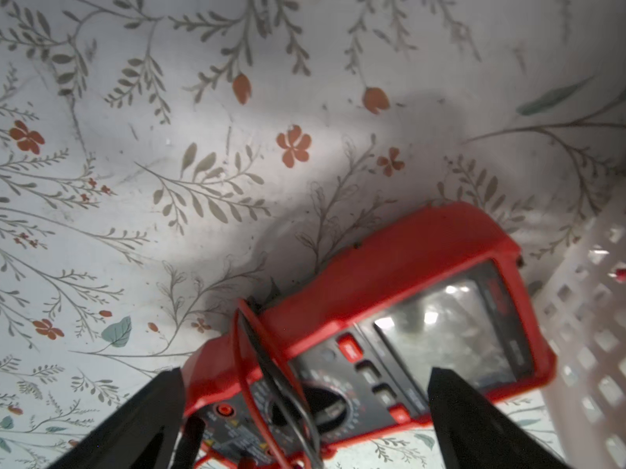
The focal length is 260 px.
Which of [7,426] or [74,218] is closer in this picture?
[74,218]

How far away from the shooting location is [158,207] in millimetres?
135

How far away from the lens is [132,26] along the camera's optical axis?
0.102m

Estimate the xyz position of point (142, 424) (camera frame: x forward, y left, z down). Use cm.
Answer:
(7.4, 4.9, 5.1)

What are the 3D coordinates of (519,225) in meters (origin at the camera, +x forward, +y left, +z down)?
(0.137, -0.104, -0.004)

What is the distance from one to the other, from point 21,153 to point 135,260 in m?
0.070

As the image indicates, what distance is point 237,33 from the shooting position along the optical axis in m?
0.103

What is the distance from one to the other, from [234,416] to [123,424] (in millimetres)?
67

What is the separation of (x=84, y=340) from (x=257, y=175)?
174mm

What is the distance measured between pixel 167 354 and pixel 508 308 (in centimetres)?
20.2

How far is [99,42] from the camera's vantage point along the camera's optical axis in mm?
104

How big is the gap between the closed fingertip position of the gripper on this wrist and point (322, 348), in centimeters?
1.5

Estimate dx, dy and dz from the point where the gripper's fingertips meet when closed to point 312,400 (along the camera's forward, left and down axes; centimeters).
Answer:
(2.3, -0.3, 2.0)

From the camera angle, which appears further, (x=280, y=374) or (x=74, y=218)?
(x=74, y=218)

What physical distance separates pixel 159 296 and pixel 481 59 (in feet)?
0.652

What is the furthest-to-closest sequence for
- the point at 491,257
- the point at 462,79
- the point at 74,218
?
the point at 74,218, the point at 462,79, the point at 491,257

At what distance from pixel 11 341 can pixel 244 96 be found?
23.8cm

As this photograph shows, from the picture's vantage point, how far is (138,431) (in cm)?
7.3

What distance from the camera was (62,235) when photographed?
0.143m

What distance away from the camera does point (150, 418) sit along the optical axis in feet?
0.255

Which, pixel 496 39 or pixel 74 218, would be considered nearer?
pixel 496 39

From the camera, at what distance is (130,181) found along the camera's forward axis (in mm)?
129

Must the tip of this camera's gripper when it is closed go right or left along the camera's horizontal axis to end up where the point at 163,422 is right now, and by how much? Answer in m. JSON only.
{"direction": "left", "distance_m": 0.046}

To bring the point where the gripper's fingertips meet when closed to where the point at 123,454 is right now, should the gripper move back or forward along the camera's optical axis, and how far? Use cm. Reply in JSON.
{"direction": "back", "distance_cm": 2.8}

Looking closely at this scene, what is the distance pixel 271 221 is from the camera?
5.42 inches

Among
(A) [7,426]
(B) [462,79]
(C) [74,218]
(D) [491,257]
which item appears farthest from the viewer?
(A) [7,426]

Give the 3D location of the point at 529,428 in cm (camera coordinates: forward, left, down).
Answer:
(21.0, -16.7, 14.0)
